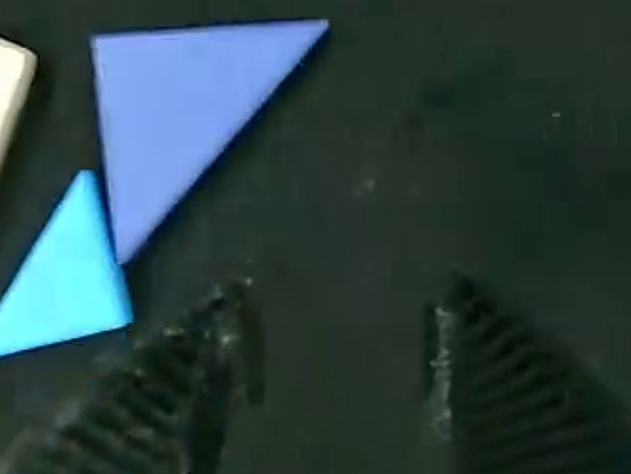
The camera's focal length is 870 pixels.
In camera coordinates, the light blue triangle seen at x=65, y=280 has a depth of 0.184m.
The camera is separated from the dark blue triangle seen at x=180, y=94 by 0.177m.
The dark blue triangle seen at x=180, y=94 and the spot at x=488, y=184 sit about 0.071m from each other.
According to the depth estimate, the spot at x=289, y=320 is 0.196m from the camera.
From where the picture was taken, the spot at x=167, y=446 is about 0.097m away.
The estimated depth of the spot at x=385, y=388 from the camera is 0.202m.
